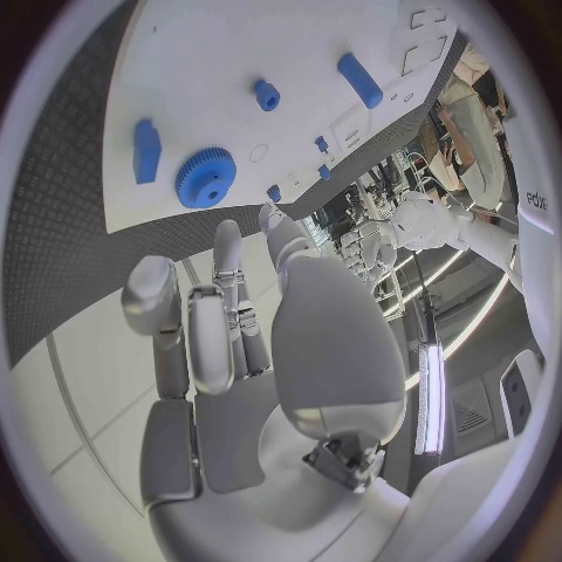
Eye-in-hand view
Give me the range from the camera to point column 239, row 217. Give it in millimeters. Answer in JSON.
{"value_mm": 303}
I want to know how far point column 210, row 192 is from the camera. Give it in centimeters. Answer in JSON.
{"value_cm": 12.8}
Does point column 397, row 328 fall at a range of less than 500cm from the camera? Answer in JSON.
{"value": true}
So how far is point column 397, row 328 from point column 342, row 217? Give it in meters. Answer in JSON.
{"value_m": 2.071}
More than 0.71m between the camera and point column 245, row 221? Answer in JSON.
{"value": false}
